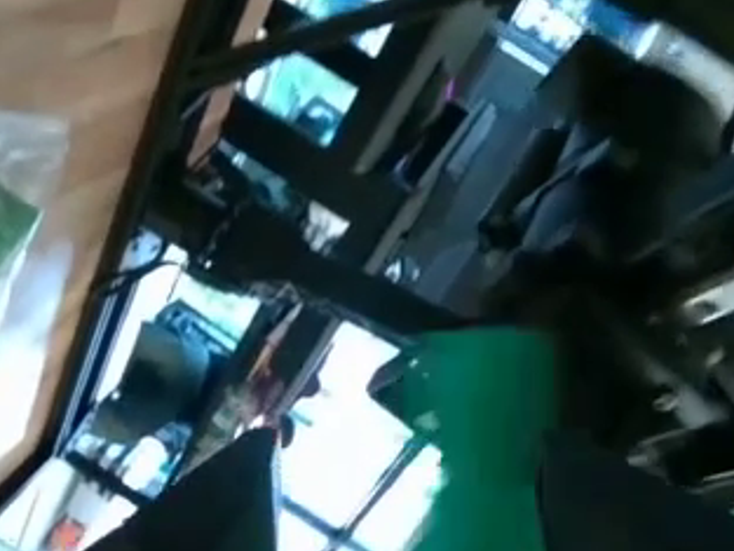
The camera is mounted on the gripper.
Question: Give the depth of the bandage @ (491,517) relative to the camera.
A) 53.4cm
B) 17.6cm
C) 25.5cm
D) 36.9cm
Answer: B

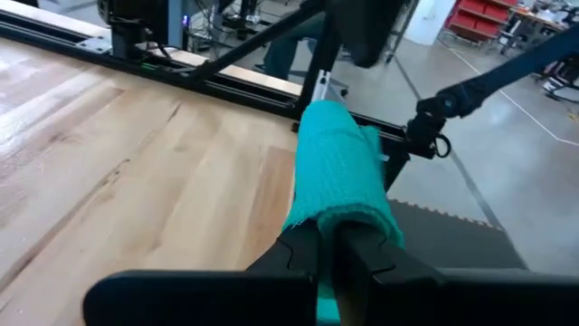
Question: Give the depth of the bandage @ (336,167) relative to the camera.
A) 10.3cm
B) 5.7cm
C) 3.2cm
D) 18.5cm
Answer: A

